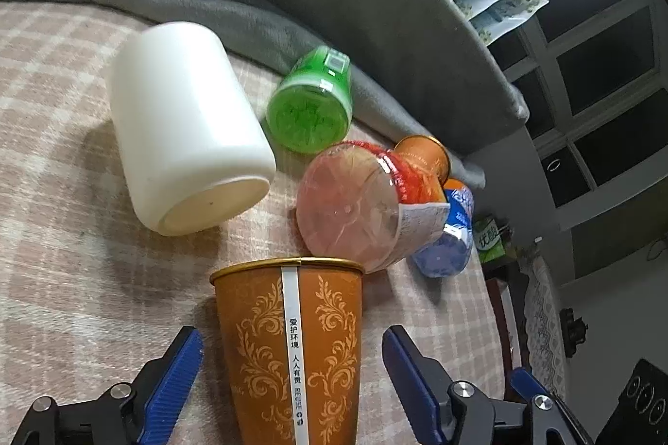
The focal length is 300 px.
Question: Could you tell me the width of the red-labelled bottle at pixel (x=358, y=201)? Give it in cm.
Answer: 7.6 centimeters or so.

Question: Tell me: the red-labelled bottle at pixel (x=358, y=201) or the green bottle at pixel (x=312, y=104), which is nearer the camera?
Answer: Going with the red-labelled bottle.

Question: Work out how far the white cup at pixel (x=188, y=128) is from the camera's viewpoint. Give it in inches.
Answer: Approximately 4.1 inches.

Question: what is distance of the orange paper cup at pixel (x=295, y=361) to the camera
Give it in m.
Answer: Its depth is about 0.103 meters.

